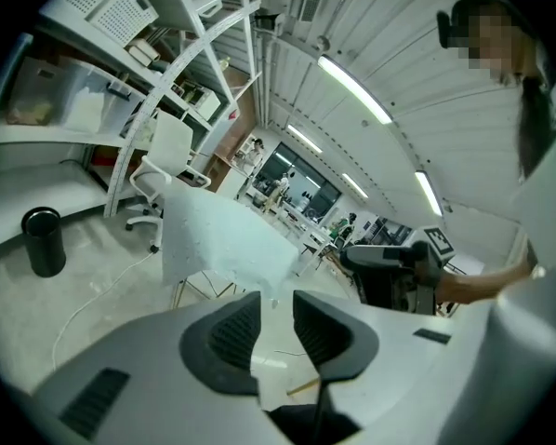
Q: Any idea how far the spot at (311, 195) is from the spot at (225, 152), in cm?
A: 334 cm
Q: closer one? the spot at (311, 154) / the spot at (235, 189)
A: the spot at (235, 189)
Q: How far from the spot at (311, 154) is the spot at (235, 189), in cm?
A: 344 cm
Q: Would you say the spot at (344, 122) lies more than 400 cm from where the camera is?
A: no
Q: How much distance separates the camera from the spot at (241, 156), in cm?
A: 299 cm
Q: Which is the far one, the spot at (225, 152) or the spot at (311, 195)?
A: the spot at (311, 195)
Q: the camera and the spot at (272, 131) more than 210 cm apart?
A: yes
